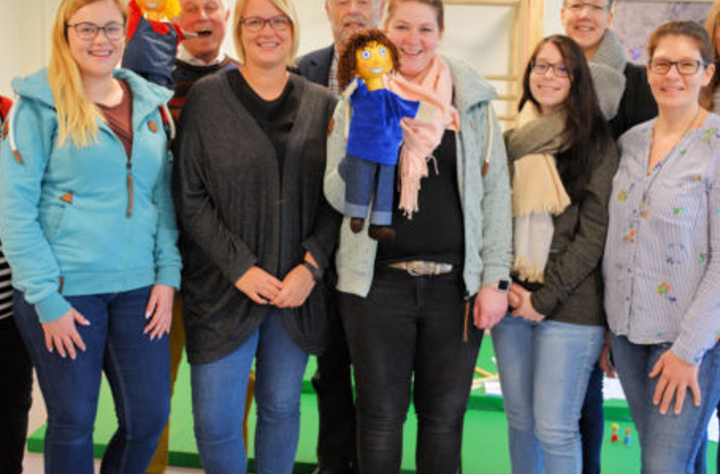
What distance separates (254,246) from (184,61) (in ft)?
2.82

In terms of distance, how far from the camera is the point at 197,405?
181cm

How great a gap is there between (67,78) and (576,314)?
1.48 m

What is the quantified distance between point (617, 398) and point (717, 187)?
1.72 metres

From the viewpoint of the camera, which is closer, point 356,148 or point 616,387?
point 356,148

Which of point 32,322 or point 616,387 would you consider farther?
point 616,387

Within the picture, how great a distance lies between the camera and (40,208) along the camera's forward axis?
1626 millimetres

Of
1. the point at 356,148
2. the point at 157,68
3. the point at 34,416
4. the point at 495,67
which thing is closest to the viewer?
the point at 356,148

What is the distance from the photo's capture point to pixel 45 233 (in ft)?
5.35

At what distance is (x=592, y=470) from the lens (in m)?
2.24

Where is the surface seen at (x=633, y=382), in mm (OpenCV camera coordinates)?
(726, 386, 1789)

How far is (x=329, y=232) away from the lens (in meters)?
1.80

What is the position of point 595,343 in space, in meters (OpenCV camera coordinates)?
(0.65, 0.29, 1.85)

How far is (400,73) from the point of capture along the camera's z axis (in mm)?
1755

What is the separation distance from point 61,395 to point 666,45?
179 cm

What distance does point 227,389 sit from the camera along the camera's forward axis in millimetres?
1801

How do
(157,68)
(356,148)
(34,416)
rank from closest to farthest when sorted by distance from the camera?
(356,148)
(157,68)
(34,416)

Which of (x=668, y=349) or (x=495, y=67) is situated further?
(x=495, y=67)

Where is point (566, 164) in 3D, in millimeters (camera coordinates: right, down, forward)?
(583, -207, 1859)

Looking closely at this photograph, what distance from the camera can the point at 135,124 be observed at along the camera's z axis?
1.70 meters

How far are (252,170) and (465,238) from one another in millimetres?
590

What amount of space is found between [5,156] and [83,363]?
0.56 metres

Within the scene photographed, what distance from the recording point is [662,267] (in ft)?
5.49
